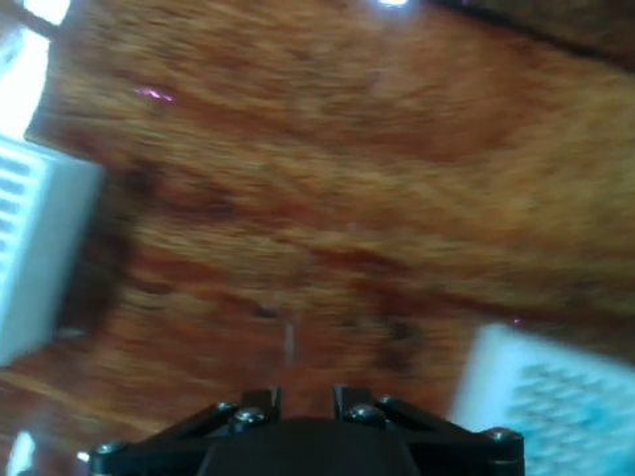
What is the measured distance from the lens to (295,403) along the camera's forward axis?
372 millimetres

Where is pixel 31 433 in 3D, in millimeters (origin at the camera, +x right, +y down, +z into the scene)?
(-181, 123, 380)

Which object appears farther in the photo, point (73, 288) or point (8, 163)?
point (73, 288)

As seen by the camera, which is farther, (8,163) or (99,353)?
(99,353)

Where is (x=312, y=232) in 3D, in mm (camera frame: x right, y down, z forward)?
(-3, -4, 367)

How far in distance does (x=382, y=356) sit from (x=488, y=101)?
0.548 ft

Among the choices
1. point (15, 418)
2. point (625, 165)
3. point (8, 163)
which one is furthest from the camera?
point (15, 418)

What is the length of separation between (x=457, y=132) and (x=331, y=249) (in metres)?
0.103

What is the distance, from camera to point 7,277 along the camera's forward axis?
1.042 feet

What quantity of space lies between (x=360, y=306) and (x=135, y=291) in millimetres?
140

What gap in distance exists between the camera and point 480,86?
358mm

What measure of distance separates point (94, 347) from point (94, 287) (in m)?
0.037

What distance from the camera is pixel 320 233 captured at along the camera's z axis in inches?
14.43

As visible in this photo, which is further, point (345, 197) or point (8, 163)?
point (345, 197)

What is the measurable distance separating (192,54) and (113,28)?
52mm

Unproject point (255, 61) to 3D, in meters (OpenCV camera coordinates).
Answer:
(-0.037, -0.108, 0.364)

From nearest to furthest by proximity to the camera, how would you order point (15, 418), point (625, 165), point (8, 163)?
point (8, 163), point (625, 165), point (15, 418)

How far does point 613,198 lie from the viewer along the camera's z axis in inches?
14.05

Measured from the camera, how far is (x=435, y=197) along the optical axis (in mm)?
362

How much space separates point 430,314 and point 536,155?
114 mm

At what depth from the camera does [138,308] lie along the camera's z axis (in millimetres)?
374

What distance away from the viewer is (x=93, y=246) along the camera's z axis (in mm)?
374

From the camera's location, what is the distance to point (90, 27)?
1.206ft
